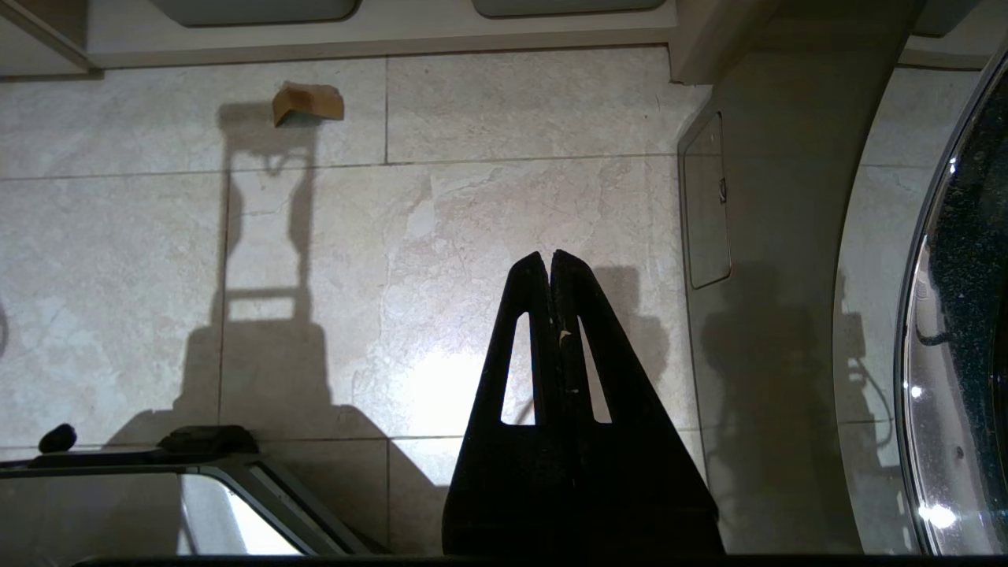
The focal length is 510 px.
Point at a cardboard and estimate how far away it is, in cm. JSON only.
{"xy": [313, 101], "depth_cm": 61.7}
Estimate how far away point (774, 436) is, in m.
0.399
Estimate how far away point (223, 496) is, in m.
0.346
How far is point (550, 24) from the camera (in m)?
0.606
